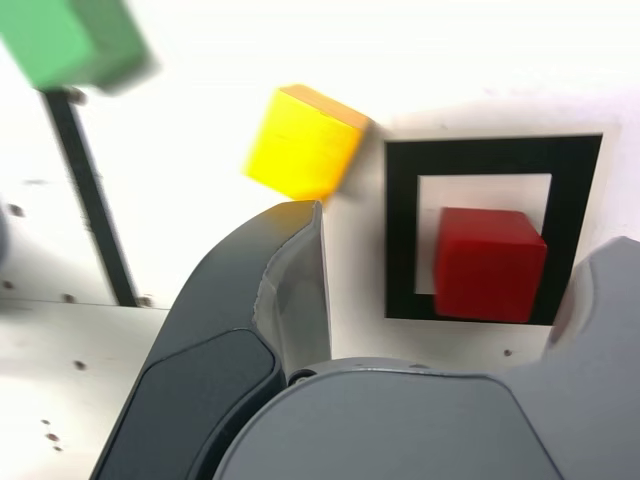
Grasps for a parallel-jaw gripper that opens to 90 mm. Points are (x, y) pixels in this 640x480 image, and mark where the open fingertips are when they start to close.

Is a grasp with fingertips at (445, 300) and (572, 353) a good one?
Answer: No

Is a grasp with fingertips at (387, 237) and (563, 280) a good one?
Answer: Yes

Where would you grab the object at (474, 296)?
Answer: [[400, 238], [555, 258]]

